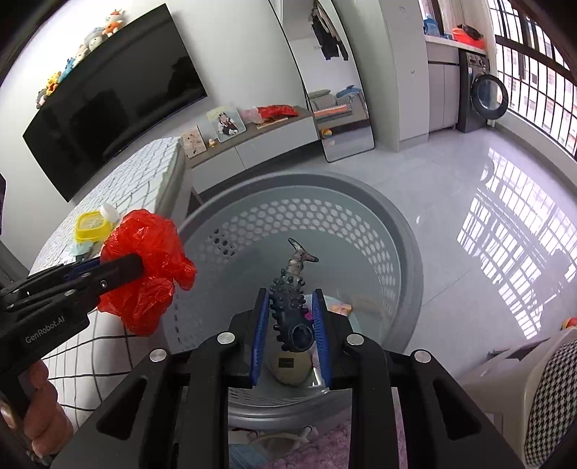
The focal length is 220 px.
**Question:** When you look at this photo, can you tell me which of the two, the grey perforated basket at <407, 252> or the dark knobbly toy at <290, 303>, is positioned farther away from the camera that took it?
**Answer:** The grey perforated basket

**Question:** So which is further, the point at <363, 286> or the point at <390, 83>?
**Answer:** The point at <390, 83>

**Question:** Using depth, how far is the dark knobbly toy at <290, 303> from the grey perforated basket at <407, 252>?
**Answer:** 9.6 centimetres

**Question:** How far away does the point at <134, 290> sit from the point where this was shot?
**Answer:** 12.5 centimetres

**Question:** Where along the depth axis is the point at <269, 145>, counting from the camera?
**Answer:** 129.1 centimetres

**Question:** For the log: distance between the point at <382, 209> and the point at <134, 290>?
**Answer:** 21.0 centimetres

